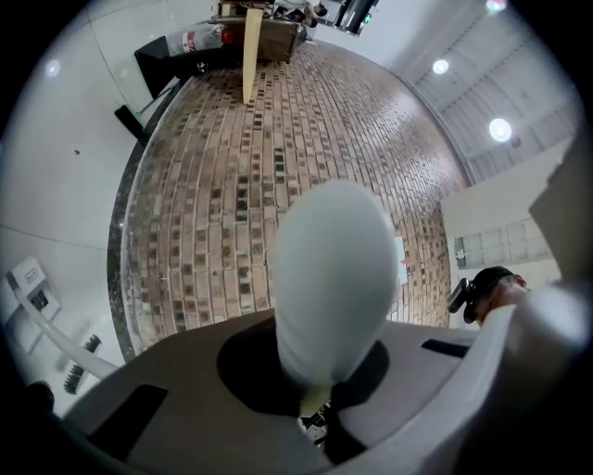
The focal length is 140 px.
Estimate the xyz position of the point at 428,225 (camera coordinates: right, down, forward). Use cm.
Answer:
(106.9, -6.6, 89.8)

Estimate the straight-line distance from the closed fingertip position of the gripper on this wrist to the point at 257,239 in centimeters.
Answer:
49.7

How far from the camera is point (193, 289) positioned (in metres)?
0.47

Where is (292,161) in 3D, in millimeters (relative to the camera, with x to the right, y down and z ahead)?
(-28, -380, 691)

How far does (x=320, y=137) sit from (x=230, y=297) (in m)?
0.99

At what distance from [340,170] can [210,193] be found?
0.70m

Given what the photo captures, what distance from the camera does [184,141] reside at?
1.851 feet

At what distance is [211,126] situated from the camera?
24.37 inches

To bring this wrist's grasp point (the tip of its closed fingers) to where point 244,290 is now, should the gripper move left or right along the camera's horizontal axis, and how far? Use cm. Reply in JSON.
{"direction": "left", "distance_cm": 22.2}

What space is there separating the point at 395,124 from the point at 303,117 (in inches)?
46.92

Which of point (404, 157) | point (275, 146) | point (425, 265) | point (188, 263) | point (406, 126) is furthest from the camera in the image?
point (406, 126)

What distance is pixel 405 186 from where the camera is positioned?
0.90m

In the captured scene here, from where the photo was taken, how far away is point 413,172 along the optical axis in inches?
39.10

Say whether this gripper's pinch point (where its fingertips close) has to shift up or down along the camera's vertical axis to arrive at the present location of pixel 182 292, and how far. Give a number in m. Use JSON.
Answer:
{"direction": "down", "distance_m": 0.186}

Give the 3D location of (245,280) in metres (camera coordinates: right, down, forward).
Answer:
(-0.211, 0.188, 0.529)

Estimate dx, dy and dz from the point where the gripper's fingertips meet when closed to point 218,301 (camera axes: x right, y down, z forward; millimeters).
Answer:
(-325, 215, 376)

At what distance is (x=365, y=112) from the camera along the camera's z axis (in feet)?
3.35

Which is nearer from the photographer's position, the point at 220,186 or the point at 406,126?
the point at 220,186

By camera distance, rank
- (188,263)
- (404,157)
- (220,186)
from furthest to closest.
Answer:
(404,157)
(220,186)
(188,263)

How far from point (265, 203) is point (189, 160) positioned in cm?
46.6

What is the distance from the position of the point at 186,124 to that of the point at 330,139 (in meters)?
0.91

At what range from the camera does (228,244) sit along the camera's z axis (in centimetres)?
54.0

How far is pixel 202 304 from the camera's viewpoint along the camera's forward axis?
18.31 inches

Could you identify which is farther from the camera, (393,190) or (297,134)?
(393,190)

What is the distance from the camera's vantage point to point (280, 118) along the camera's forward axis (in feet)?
2.44

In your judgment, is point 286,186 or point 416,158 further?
point 416,158

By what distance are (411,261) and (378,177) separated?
1.977ft
